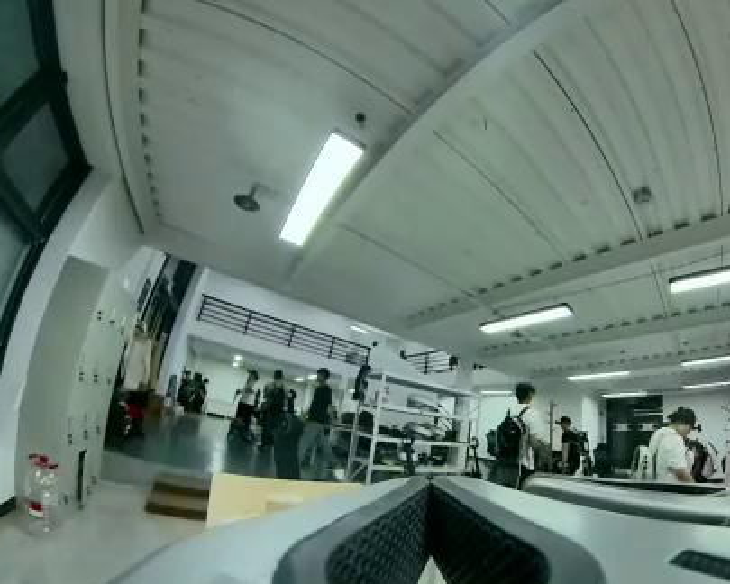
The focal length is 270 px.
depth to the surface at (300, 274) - 3.56m
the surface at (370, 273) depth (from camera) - 3.20m
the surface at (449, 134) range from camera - 1.51m
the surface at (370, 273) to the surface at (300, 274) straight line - 0.95m
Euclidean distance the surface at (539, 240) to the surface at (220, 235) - 3.25m
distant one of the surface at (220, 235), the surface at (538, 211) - The surface at (220, 235)
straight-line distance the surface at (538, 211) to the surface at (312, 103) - 1.68m
